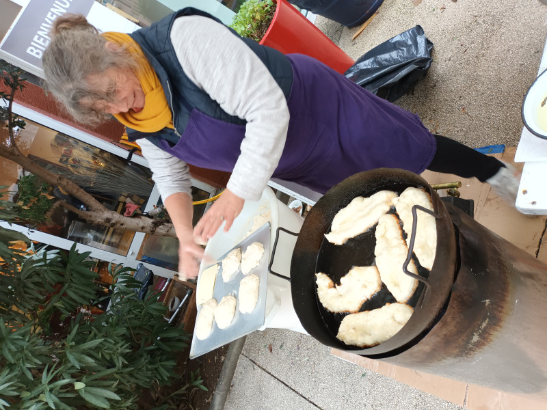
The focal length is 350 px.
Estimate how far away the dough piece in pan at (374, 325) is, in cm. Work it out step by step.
Edges: (336, 336), (411, 314)
Actual size ≈ 27.5 cm
Size in pixels = sqrt((411 - 336)^2 + (336 - 314)^2) = 78 px
Depth = focal length * actual size / size in pixels = 350 * 27.5 / 78 = 123.4 cm
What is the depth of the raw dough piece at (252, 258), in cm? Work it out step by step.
Edges: (258, 242), (243, 274)
Actual size ≈ 18.1 cm
Size in pixels = sqrt((258 - 243)^2 + (274 - 242)^2) = 35 px
Depth = focal length * actual size / size in pixels = 350 * 18.1 / 35 = 181.0 cm
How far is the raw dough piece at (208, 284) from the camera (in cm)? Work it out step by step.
Edges: (216, 263), (197, 305)
Actual size ≈ 28.5 cm
Size in pixels = sqrt((216 - 197)^2 + (305 - 263)^2) = 46 px
Depth = focal length * actual size / size in pixels = 350 * 28.5 / 46 = 216.8 cm
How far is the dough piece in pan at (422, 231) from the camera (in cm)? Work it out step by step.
Edges: (406, 188), (431, 268)
Actual size ≈ 28.0 cm
Size in pixels = sqrt((431 - 406)^2 + (268 - 188)^2) = 84 px
Depth = focal length * actual size / size in pixels = 350 * 28.0 / 84 = 116.7 cm
